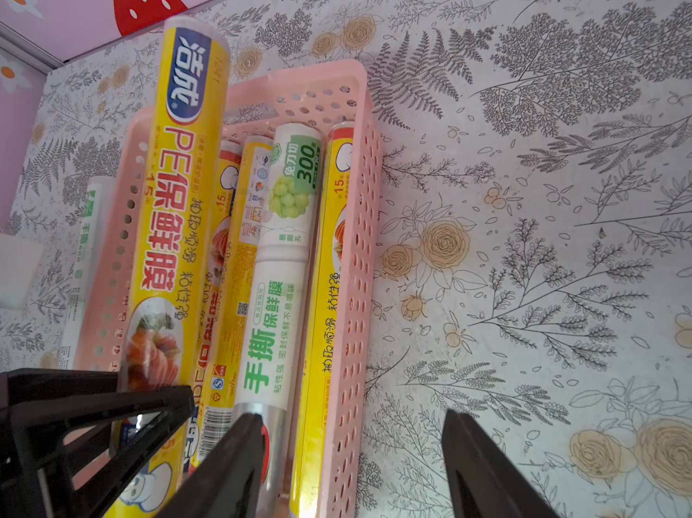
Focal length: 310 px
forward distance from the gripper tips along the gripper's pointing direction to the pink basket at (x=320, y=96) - 217mm
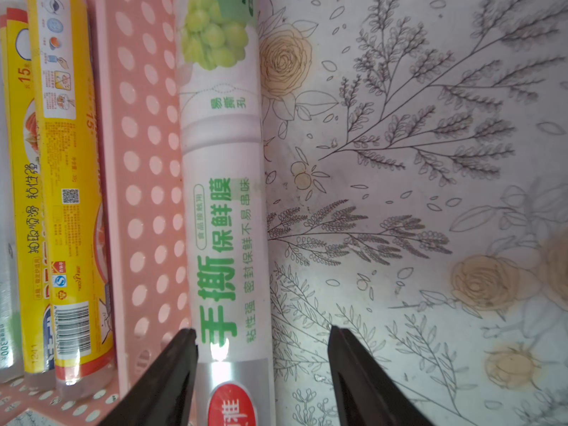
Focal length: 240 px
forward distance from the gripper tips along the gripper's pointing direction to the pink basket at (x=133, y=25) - 79mm
